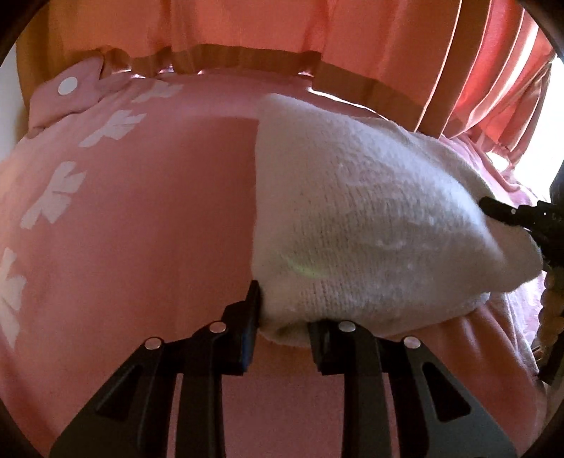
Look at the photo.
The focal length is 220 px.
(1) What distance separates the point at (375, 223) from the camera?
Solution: 9.5 cm
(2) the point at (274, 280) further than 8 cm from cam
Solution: Yes
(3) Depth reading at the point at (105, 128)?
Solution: 23.2 cm
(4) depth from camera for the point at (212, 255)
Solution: 15.2 cm
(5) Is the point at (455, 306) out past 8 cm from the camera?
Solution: Yes
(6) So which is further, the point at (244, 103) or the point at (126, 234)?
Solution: The point at (244, 103)
